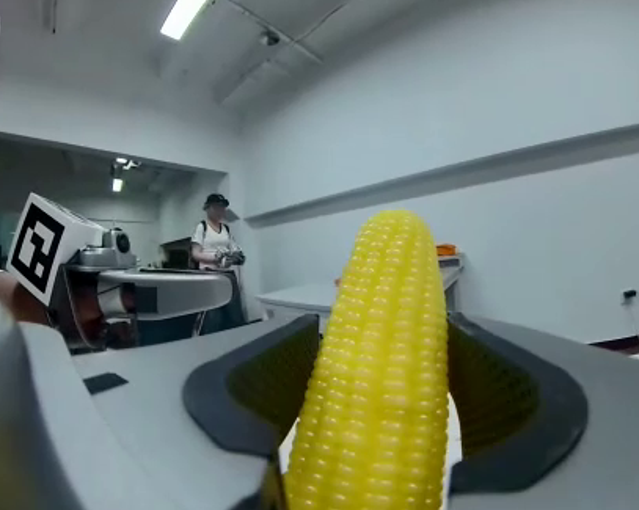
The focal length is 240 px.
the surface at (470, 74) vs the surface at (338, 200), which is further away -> surface at (338, 200)
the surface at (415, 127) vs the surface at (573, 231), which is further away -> surface at (415, 127)
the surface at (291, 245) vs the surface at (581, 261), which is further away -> surface at (291, 245)
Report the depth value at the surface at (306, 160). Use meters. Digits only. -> 2.38
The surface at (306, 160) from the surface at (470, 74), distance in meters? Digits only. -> 1.75
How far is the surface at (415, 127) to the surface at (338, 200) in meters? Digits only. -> 1.02
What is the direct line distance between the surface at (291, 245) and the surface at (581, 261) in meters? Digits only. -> 2.72
